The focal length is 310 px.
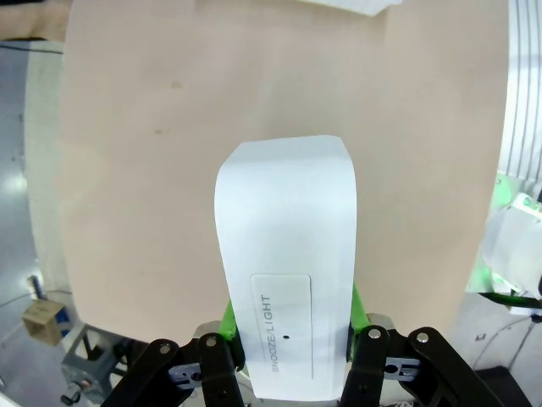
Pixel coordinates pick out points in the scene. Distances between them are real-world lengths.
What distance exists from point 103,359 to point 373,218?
1526mm

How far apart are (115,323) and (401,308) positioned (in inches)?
17.03

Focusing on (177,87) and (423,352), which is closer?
(423,352)

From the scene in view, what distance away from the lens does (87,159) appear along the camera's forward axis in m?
0.355

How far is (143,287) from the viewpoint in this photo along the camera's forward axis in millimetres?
399

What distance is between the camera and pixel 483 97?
299 mm

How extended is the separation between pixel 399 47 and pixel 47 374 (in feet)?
9.373

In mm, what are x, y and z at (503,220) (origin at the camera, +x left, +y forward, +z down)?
(-409, 433, 22)

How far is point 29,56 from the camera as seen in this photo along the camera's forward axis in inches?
44.55

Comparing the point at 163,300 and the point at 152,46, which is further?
the point at 163,300

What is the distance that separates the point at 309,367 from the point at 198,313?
0.309 metres

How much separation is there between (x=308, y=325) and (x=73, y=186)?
0.393 metres

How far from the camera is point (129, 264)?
0.391m

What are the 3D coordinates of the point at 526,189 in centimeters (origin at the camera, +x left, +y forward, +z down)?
(-47.4, 43.0, -3.5)

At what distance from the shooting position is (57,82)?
1.173 meters

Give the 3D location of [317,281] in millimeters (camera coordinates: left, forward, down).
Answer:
(-16, 107, 26)

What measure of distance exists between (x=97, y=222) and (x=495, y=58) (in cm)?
57.4

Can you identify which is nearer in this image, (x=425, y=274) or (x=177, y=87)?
(x=177, y=87)

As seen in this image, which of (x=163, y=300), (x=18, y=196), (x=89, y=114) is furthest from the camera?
(x=18, y=196)

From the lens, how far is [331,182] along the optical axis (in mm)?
95

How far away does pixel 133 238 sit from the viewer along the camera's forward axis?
1.247 ft

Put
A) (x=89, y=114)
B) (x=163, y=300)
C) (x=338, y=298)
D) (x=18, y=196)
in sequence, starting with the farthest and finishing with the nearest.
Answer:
(x=18, y=196) > (x=163, y=300) > (x=89, y=114) > (x=338, y=298)

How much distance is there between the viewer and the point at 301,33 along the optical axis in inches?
11.81
